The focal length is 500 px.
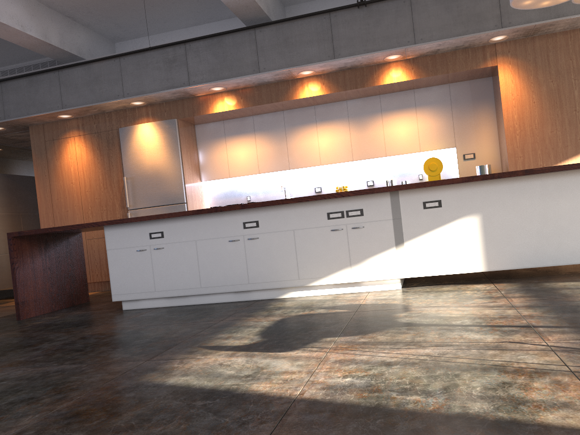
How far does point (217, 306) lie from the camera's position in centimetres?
486

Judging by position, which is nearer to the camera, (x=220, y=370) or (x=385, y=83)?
(x=220, y=370)

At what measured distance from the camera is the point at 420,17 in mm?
6075

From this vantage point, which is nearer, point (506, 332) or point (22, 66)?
point (506, 332)

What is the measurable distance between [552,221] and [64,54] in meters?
6.69

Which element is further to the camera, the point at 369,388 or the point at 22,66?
the point at 22,66

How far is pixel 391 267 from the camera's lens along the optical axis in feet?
15.3

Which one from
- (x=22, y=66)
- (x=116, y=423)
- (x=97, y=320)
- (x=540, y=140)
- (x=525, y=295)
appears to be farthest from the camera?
(x=22, y=66)

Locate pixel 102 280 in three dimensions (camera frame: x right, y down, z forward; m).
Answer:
(-3.22, 0.80, 7.74)

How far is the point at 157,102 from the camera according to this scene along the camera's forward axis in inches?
291

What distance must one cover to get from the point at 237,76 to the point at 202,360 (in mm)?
4687

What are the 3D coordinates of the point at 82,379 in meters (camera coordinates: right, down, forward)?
(-1.24, 0.82, 2.73)

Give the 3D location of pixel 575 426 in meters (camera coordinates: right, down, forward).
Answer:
(0.81, 0.61, 1.54)

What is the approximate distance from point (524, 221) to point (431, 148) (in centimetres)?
293

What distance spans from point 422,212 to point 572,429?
3.15 metres

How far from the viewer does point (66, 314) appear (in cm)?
550

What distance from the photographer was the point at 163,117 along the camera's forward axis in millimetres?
7420

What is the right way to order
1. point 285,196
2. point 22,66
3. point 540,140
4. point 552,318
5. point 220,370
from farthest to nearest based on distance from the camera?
point 22,66, point 285,196, point 540,140, point 552,318, point 220,370

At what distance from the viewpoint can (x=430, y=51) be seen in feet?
21.0

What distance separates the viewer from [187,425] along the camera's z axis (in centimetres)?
189

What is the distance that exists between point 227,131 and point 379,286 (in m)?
4.15

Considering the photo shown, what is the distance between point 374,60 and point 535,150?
92.0 inches

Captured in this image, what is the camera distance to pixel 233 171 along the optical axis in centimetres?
779
